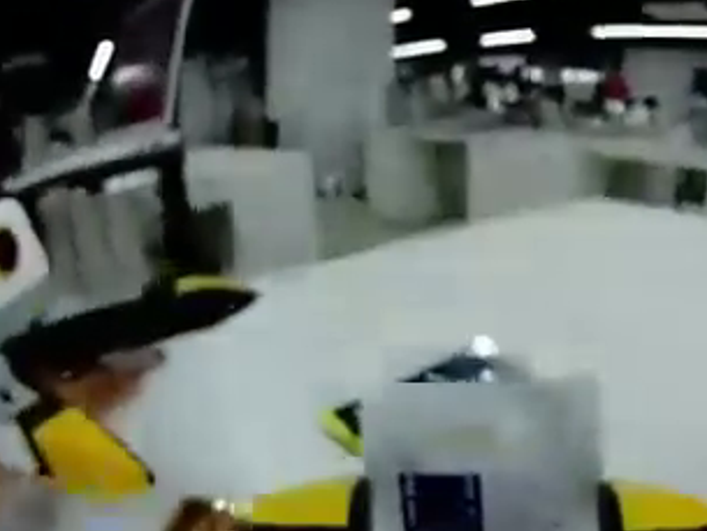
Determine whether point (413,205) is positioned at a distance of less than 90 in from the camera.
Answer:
No.
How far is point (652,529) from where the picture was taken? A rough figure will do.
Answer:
I'd say 3 in.
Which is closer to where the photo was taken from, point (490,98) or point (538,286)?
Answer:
I'd say point (538,286).
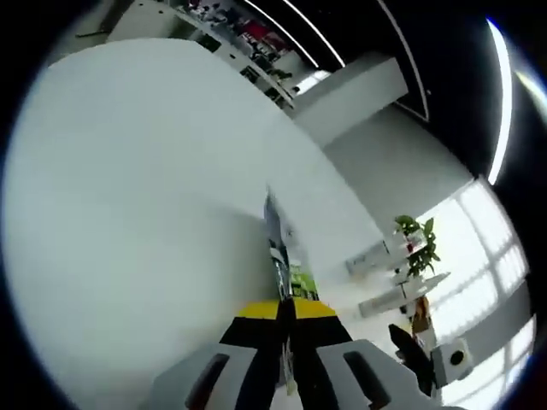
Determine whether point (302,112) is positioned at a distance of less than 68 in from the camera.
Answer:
No.
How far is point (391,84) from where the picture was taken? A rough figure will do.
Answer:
I'd say 72 in.
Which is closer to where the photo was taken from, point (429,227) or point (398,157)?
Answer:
I'd say point (429,227).
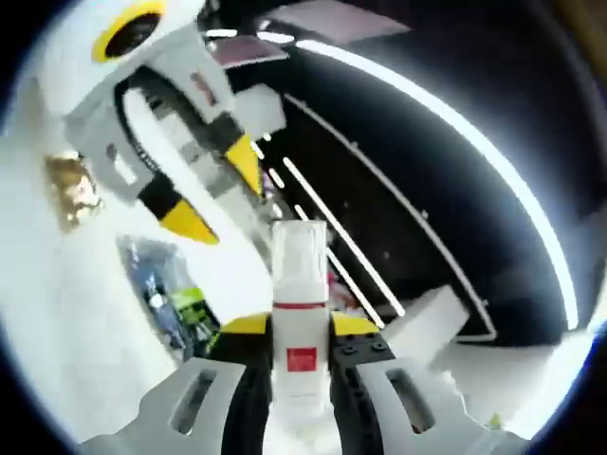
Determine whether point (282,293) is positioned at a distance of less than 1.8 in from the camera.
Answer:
No.
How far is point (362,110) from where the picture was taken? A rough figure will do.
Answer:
I'd say 100 in.
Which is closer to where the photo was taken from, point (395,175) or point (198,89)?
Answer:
I'd say point (198,89).
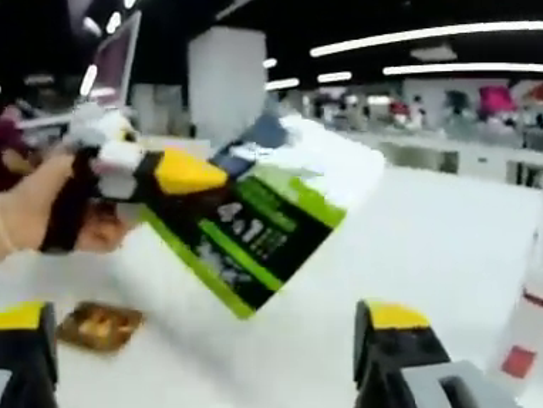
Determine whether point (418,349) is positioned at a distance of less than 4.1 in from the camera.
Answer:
Yes.
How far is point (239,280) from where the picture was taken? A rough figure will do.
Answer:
I'd say 7 in.
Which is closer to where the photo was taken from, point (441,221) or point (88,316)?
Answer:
I'd say point (88,316).
